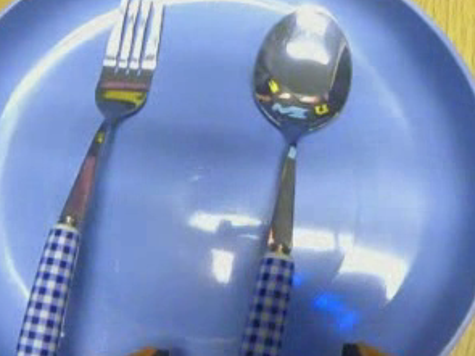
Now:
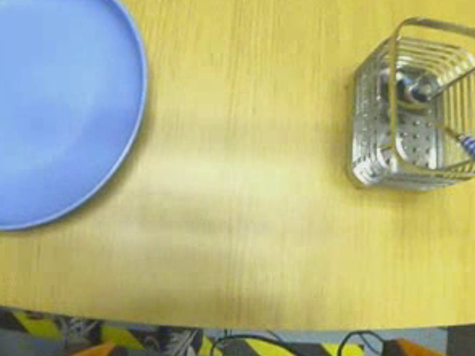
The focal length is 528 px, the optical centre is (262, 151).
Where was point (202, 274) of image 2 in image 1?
out of view
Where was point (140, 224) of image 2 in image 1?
out of view
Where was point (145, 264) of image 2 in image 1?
out of view
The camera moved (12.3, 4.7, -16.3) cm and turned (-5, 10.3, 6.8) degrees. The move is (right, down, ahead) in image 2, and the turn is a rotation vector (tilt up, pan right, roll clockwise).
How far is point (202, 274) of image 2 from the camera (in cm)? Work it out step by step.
Same point in image 1: out of view, so can't triangulate
Depth ~ 35.0 cm
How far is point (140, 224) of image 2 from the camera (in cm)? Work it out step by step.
Same point in image 1: out of view, so can't triangulate
Depth ~ 35.1 cm
